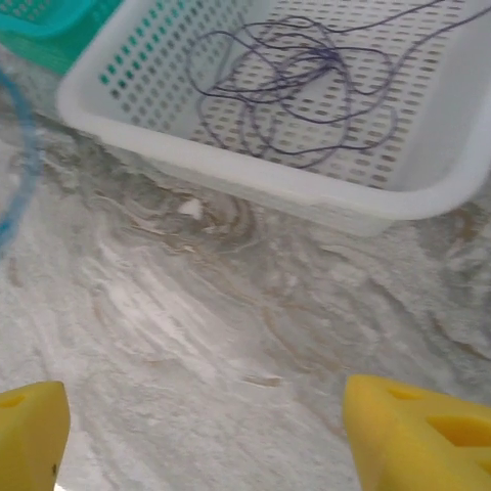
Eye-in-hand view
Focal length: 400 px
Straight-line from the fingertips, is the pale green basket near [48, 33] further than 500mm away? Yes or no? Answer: no
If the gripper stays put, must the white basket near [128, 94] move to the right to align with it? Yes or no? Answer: yes
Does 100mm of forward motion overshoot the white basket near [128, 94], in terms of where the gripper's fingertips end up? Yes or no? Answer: no
